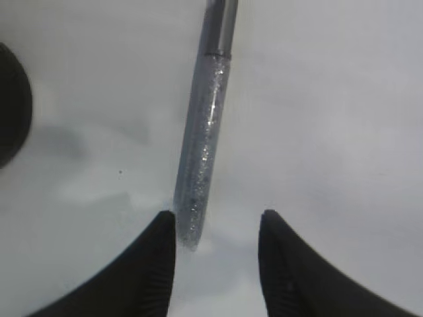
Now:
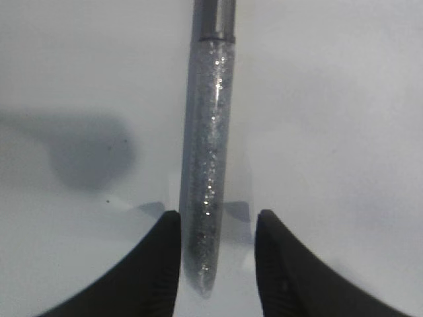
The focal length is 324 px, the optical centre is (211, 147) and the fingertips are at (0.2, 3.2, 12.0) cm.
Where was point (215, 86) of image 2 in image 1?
[214, 89]
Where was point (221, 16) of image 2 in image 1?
[223, 38]
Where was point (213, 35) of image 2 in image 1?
[216, 52]
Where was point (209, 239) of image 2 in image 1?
[199, 204]
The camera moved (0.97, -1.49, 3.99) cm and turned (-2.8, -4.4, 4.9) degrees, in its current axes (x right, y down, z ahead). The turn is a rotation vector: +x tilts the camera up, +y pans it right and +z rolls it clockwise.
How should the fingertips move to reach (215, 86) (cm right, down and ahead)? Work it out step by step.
In image 1: (214, 89)
Lens distortion: small
Corrected for the turn = (214, 89) rotated by (2.8, 4.4, -4.9) degrees = (233, 71)
Disparity in x = 233 - 215 = 18 px
Pixels from centre = 233 - 211 = 22 px
Depth = (focal length · move right - pixels from centre · move ahead) / disparity = (324 · 0.97 - 22 · 3.99) / 18 = (314.28 - 87.78) / 18 = 226.5 / 18 = 12.6 cm
Right of the camera = (x - centre x) · depth / focal length = (215 - 211) · 12.6 / 324 = 0.2 cm
Down from the camera = (y - centre y) · depth / focal length = (86 - 147) · 12.6 / 324 = -2.4 cm
From the fingertips = (right, down, depth) - fingertips = (0.2, -2.4, 12.6) - (0.2, 3.2, 12.0) = (0.0, -5.6, 0.6) cm
If I closed now, would that point be between the fingertips? no
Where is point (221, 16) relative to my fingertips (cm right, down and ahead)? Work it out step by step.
In image 1: (223, 38)
Lens distortion: small
Corrected for the turn = (223, 38) rotated by (2.8, 4.4, -4.9) degrees = (238, 18)
Disparity in x = 238 - 221 = 17 px
Pixels from centre = 238 - 211 = 27 px
Depth = (focal length · move right - pixels from centre · move ahead) / disparity = (324 · 0.97 - 27 · 3.99) / 17 = (314.28 - 107.73) / 17 = 206.55 / 17 = 12.2 cm
Right of the camera = (x - centre x) · depth / focal length = (221 - 211) · 12.2 / 324 = 0.4 cm
Down from the camera = (y - centre y) · depth / focal length = (16 - 147) · 12.2 / 324 = -4.9 cm
From the fingertips = (right, down, depth) - fingertips = (0.4, -4.9, 12.2) - (0.2, 3.2, 12.0) = (0.2, -8.1, 0.2) cm
If I closed now, would that point be between the fingertips? no
